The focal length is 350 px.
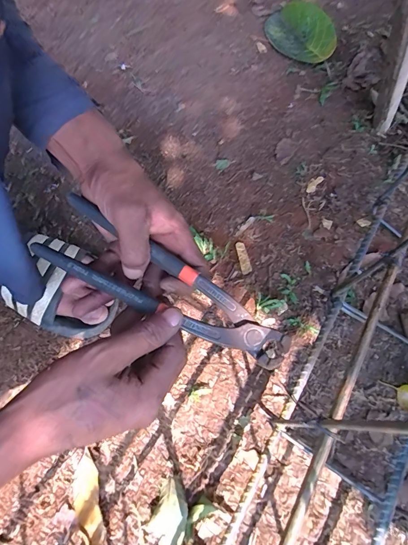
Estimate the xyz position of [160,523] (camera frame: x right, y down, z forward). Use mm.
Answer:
(-47, 271, 383)

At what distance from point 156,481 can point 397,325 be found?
372 mm

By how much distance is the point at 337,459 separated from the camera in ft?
1.39

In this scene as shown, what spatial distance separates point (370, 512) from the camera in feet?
1.31

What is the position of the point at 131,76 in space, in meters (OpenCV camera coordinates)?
(-0.142, -0.385, 0.693)

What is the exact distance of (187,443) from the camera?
1.408ft

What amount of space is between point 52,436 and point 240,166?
509mm

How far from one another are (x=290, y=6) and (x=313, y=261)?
617 mm

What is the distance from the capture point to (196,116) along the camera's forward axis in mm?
659

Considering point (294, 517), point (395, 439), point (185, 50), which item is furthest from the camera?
point (185, 50)

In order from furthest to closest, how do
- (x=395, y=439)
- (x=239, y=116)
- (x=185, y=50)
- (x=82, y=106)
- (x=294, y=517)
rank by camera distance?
(x=185, y=50), (x=239, y=116), (x=395, y=439), (x=82, y=106), (x=294, y=517)

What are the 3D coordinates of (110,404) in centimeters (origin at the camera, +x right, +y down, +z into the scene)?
(-5.9, 8.4, 22.4)

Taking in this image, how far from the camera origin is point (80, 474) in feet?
1.36

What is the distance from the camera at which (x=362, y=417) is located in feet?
1.47

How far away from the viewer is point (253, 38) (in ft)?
2.49

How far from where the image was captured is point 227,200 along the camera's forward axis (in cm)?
58.5

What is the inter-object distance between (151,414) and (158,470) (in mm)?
225

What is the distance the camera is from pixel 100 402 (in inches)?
8.73

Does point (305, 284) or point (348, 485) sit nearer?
point (348, 485)

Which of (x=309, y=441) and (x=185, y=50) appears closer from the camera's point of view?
(x=309, y=441)

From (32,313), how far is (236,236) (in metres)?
0.31

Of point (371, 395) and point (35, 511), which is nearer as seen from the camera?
point (35, 511)

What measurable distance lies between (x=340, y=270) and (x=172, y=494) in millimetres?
370
